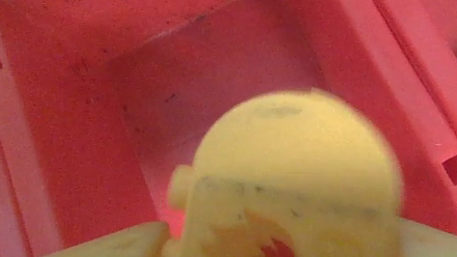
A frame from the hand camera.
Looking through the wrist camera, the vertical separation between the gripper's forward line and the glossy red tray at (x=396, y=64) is 1 inch up.
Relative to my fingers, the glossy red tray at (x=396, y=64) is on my right.
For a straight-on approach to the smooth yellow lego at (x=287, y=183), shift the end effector 0 inches right and 1 inch up.
